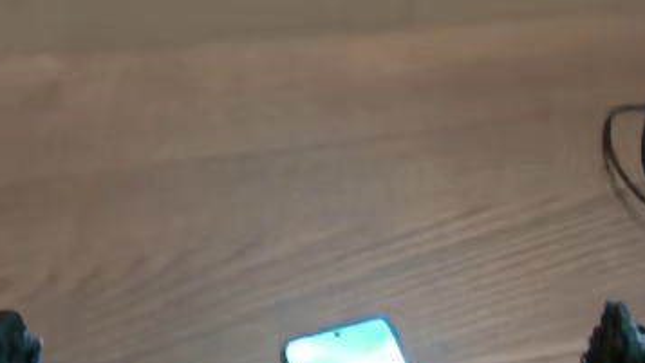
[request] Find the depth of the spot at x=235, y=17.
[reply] 59.1 cm
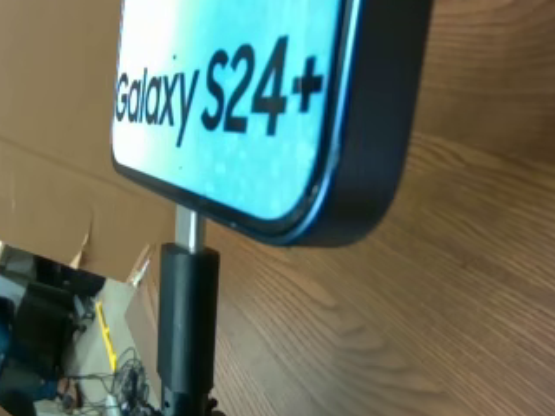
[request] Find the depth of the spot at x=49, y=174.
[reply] 80.9 cm
